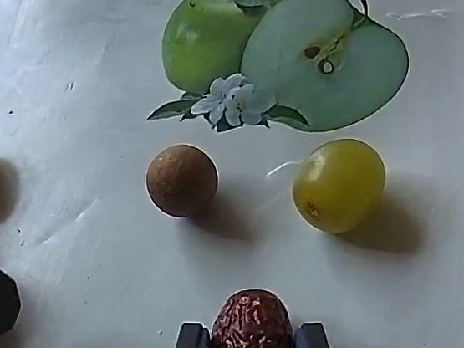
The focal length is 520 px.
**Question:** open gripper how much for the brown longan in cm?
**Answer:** 2.1 cm

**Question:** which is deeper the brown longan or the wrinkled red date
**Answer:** The brown longan

